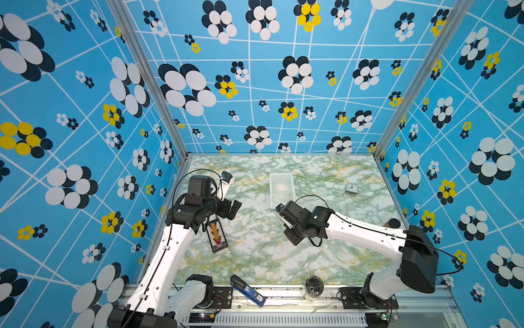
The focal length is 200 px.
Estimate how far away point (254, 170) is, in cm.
115.2
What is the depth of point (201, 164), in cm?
117.9
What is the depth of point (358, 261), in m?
0.84
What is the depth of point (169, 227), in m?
0.48
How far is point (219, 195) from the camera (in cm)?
67.9
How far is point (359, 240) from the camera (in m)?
0.50
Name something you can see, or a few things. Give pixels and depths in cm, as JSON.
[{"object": "small silver square object", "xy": [351, 187], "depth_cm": 104.2}]
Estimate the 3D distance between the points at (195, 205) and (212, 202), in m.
0.07
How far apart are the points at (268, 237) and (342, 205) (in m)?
0.40
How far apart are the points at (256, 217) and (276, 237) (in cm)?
13.4
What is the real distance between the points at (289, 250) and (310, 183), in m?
0.38
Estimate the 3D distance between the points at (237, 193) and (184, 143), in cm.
46.9
